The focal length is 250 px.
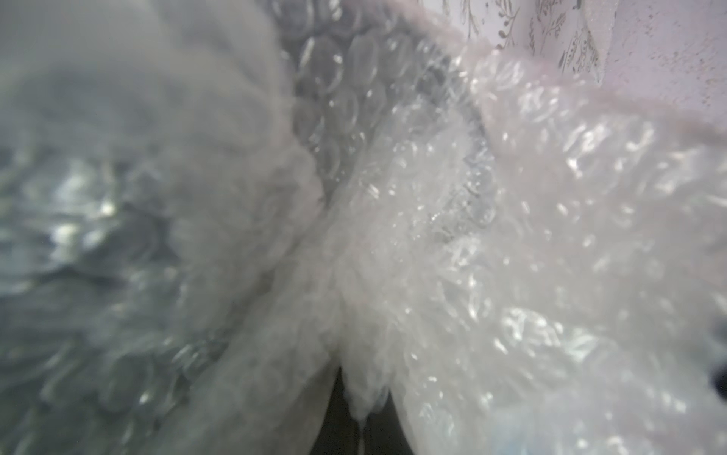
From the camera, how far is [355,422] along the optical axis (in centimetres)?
6.7

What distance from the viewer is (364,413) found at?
66mm

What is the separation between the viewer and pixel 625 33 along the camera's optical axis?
1.270 ft

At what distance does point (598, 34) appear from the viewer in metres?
0.315

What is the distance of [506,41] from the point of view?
154 mm

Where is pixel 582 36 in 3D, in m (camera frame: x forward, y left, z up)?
(0.277, -0.243, 0.189)

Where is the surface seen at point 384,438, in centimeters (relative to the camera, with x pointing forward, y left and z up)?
(5.9, -0.6, -4.7)

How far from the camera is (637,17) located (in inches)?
15.00

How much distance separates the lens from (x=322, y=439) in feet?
0.195

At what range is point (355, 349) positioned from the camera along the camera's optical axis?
0.302ft

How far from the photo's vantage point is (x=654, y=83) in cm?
37.8
